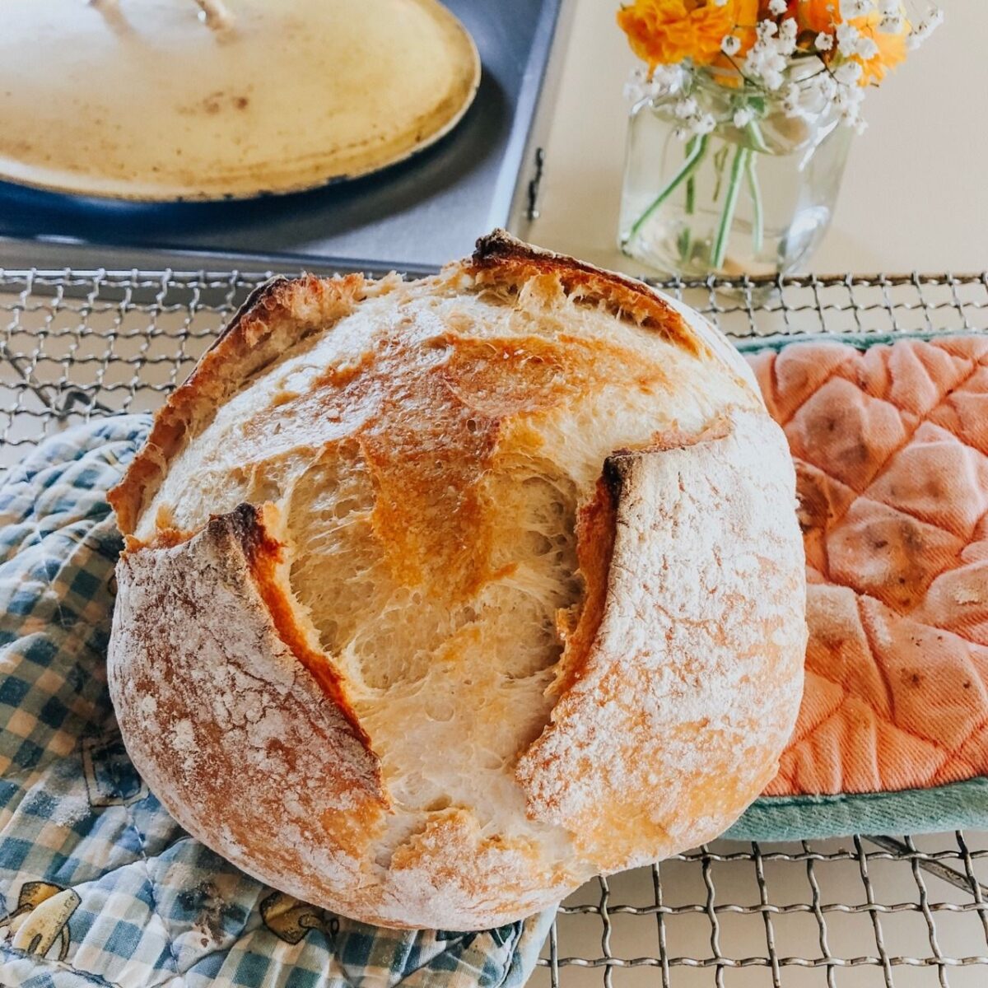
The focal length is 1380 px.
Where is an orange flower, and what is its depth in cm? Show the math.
Location: (884, 49)
Edge pixels: (876, 85), (879, 15)
Apparent size = sqrt((879 - 876)**2 + (85 - 15)**2) = 70 px
Physical size ~ 2.6 cm
Distance from the camera = focal length * physical size / apparent size = 1380 * 2.6 / 70 = 51.3 cm
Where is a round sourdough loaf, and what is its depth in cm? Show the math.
Location: (459, 588)
Edge pixels: (118, 711), (790, 469)
Apparent size = sqrt((790 - 118)**2 + (711 - 469)**2) = 714 px
Physical size ~ 20.5 cm
Distance from the camera = focal length * physical size / apparent size = 1380 * 20.5 / 714 = 39.6 cm
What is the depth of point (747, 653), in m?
0.399
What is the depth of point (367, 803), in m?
0.383
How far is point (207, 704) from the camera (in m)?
0.391
